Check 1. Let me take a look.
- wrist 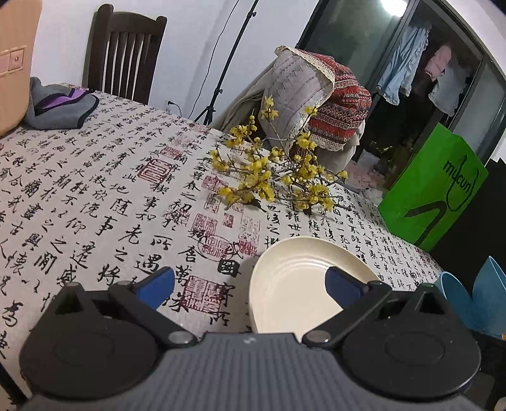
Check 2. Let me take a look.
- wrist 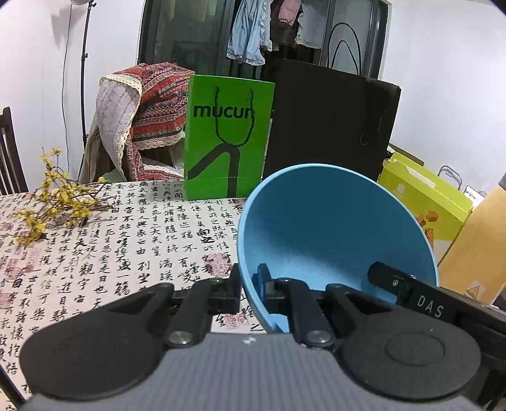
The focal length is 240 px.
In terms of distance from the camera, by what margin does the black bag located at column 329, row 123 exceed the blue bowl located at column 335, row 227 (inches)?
The offset in depth of the black bag located at column 329, row 123 relative to the blue bowl located at column 335, row 227 is 10.0 inches.
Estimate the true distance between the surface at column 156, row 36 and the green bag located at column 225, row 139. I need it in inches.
Straight-line distance, the surface at column 156, row 36 to the green bag located at column 225, row 139: 65.9 inches.
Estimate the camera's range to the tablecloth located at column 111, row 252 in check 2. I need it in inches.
The camera's distance to the tablecloth located at column 111, row 252 in check 2 comes out to 14.1 inches.
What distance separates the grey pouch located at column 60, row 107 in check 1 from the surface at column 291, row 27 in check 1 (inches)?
Straight-line distance, the grey pouch located at column 60, row 107 in check 1 to the surface at column 291, row 27 in check 1: 63.6 inches.
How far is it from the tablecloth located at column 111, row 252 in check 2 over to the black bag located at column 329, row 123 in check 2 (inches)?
A string stretched from the tablecloth located at column 111, row 252 in check 2 to the black bag located at column 329, row 123 in check 2 would measure 19.4 inches.
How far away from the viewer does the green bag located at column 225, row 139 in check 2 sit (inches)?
The camera's distance to the green bag located at column 225, row 139 in check 2 comes out to 19.2 inches.
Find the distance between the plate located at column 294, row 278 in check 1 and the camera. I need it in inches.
The camera is separated from the plate located at column 294, row 278 in check 1 by 10.3 inches.
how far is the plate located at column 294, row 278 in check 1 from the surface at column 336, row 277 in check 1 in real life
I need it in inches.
A string stretched from the surface at column 336, row 277 in check 1 to the plate located at column 294, row 278 in check 1 would measure 5.8 inches.
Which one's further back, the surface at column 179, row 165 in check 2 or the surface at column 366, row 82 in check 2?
Looking at the surface at column 179, row 165 in check 2 and the surface at column 366, row 82 in check 2, the one further back is the surface at column 179, row 165 in check 2.
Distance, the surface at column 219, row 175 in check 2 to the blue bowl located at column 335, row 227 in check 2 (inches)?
The vector from the surface at column 219, row 175 in check 2 to the blue bowl located at column 335, row 227 in check 2 has a length of 14.8 inches.
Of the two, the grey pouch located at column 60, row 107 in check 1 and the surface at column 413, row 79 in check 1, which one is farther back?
In terms of distance to the camera, between the grey pouch located at column 60, row 107 in check 1 and the surface at column 413, row 79 in check 1 the larger belongs to the surface at column 413, row 79 in check 1.
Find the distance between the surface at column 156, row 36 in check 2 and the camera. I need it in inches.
Along the camera's viewing axis, the surface at column 156, row 36 in check 2 is 54.8 inches out.
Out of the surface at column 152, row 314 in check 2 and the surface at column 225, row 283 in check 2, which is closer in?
The surface at column 152, row 314 in check 2 and the surface at column 225, row 283 in check 2 differ in depth, and the closer of them is the surface at column 152, row 314 in check 2.
